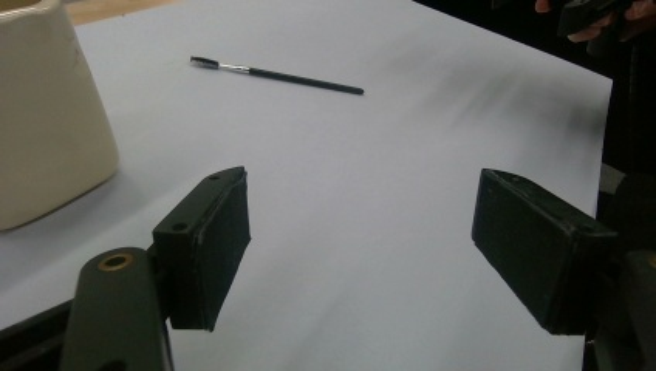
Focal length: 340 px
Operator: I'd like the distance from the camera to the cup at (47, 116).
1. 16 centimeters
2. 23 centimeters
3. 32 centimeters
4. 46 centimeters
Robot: 1. 16 centimeters
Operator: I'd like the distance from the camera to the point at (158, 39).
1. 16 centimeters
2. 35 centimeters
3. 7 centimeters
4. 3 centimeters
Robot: 2. 35 centimeters
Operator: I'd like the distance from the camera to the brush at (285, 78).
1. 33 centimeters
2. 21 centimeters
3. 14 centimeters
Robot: 1. 33 centimeters
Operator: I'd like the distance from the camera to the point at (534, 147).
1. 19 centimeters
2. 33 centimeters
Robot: 2. 33 centimeters
